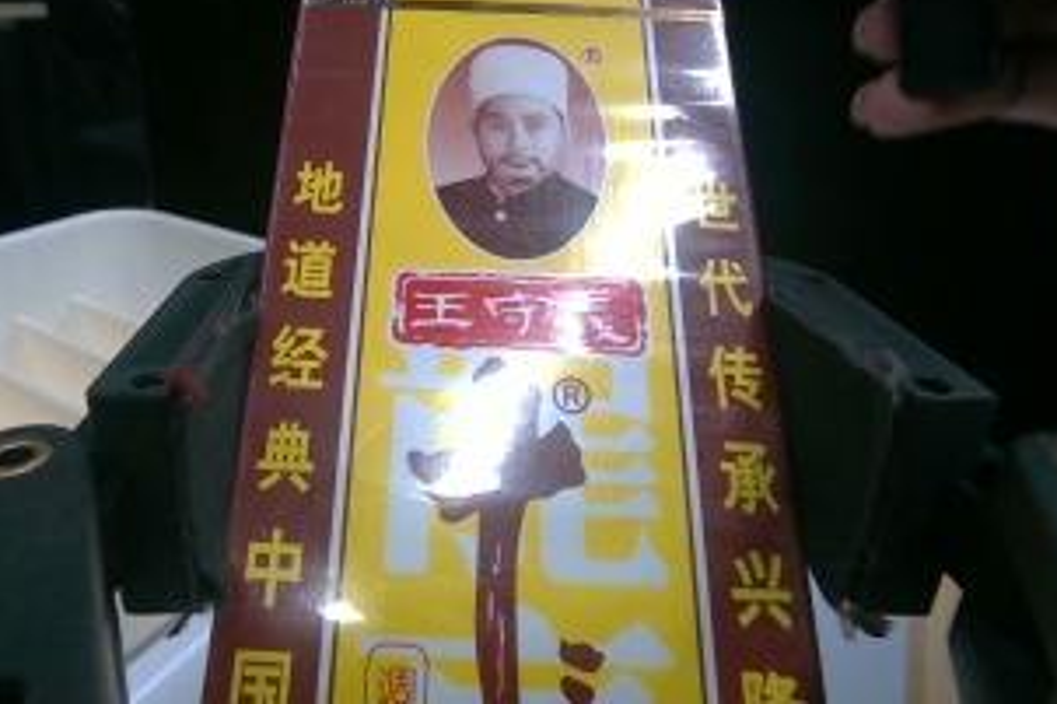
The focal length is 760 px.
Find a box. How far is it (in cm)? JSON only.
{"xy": [516, 516], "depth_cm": 6.9}
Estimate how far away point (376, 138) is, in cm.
8.7
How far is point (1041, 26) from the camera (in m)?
0.17
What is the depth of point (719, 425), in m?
0.07
